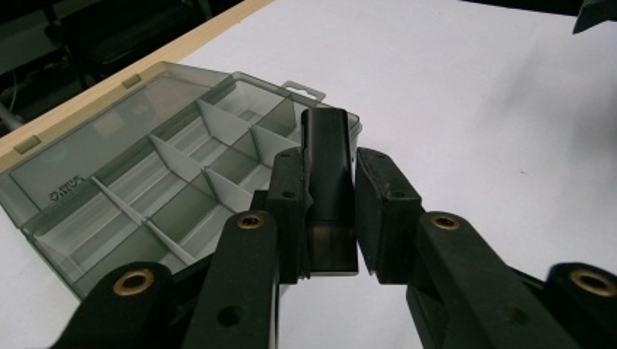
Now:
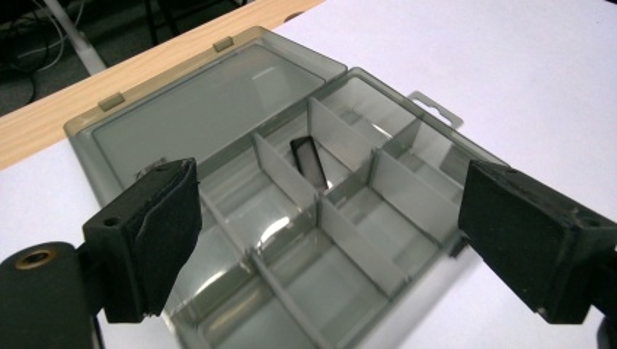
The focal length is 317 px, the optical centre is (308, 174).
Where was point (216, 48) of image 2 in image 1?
[125, 85]
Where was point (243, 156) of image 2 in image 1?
[147, 159]
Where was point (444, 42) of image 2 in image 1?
[322, 46]
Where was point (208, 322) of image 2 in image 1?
hidden
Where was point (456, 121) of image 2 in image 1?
[320, 95]
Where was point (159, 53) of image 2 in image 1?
[77, 101]
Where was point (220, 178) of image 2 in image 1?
[131, 182]
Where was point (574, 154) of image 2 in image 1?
[428, 107]
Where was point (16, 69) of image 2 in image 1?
out of view
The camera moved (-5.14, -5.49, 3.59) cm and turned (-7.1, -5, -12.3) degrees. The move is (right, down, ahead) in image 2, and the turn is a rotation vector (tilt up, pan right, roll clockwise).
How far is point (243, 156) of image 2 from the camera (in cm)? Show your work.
Same point in image 1: (147, 159)
Lens distortion: small
Corrected for the turn = (147, 159) rotated by (7.1, 5, 12.3) degrees = (188, 90)
Disparity in y = 90 - 156 = -66 px
Pixels from centre = 90 - 174 = -84 px
Depth = (focal length × move down - pixels from centre × move ahead) / disparity = (317 × (-5.49) - (-84) × 3.59) / (-66) = (-1740.33 - (-301.56)) / (-66) = -1438.77 / (-66) = 21.8 cm
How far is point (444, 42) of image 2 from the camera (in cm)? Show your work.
Same point in image 1: (322, 46)
Lens distortion: small
Corrected for the turn = (322, 46) rotated by (7.1, 5, 12.3) degrees = (385, 6)
Disparity in x = 385 - 444 = -59 px
Pixels from centre = 385 - 308 = 77 px
Depth = (focal length × move right - pixels from centre × move ahead) / disparity = (317 × (-5.14) - 77 × 3.59) / (-59) = (-1629.38 - 276.43) / (-59) = -1905.81 / (-59) = 32.3 cm
